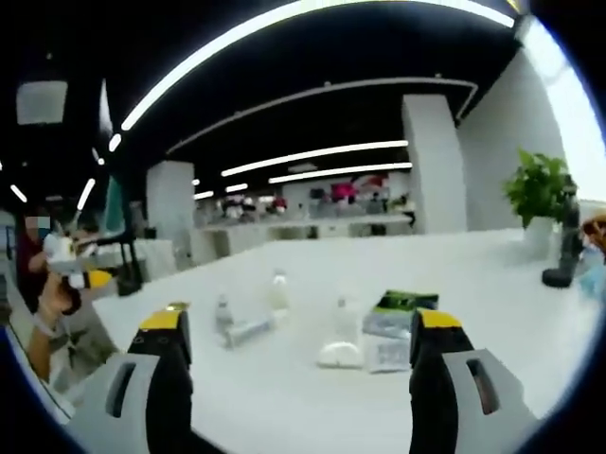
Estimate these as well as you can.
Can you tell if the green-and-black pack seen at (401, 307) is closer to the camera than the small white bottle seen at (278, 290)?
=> Yes.
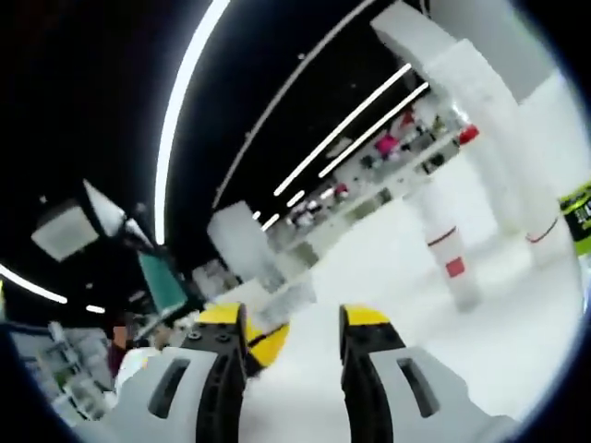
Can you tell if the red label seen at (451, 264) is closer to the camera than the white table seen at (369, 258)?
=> Yes.
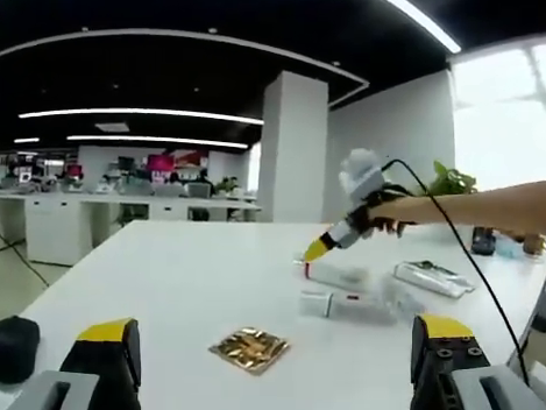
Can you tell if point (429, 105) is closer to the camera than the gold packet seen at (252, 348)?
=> No.
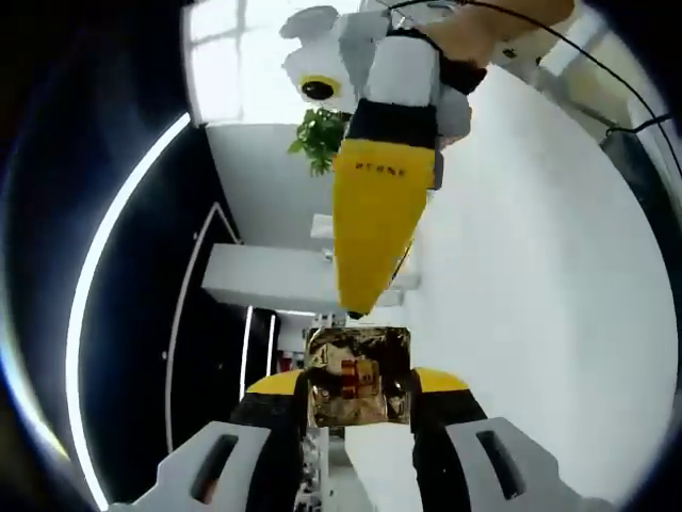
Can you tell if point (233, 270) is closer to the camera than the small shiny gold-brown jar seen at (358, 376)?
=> No.
